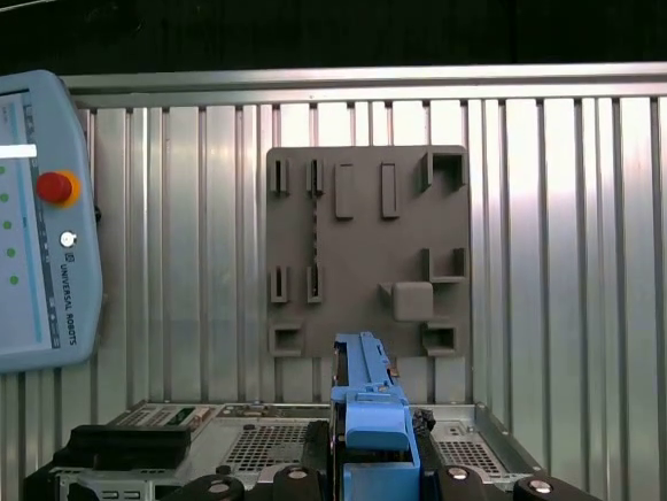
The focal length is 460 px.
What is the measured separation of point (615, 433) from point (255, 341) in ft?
1.27

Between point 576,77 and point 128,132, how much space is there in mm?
479

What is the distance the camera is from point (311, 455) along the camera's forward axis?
0.12m

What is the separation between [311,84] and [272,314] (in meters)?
0.24

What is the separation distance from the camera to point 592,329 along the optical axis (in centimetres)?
46.4

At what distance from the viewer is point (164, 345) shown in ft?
1.57

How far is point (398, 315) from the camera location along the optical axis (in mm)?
328

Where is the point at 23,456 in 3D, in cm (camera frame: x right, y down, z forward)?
(-33.2, 22.1, 48.5)

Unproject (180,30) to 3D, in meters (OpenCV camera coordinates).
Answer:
(-0.446, -0.642, 1.326)

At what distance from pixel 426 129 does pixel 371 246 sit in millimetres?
137

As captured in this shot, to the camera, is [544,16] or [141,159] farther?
[544,16]

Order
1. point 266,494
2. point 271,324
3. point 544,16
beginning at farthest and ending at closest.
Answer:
point 544,16, point 271,324, point 266,494

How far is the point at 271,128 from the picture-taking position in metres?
0.48

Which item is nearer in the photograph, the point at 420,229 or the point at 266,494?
the point at 266,494

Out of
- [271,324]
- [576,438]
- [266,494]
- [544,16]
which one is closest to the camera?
[266,494]

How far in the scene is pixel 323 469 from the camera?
0.12 metres

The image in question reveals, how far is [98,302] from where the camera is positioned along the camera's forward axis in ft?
1.46

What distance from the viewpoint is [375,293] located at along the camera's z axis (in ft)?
1.53

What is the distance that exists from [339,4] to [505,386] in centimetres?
120.8

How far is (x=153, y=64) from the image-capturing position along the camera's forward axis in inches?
52.31

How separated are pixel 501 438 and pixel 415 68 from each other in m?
0.37

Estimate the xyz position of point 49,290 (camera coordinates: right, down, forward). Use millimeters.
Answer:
(-281, 39, 449)
